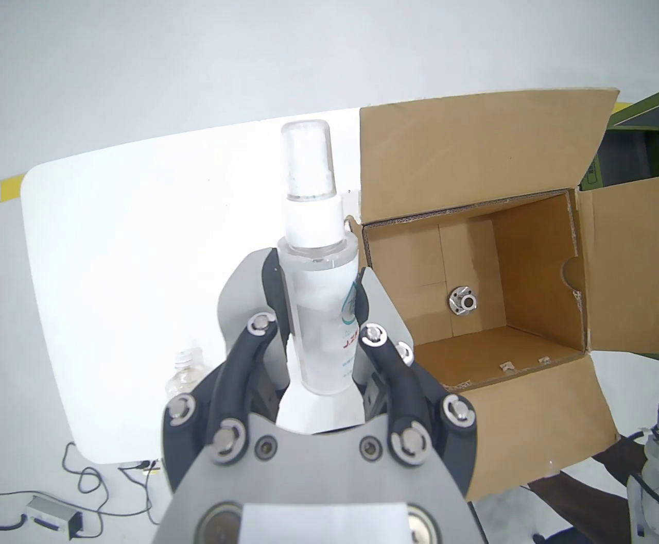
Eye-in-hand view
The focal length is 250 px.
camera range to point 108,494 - 100.3 centimetres.
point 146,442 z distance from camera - 45.1 centimetres.
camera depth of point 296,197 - 9.5 centimetres.
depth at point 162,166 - 43.3 centimetres.
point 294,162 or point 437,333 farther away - Point 437,333.
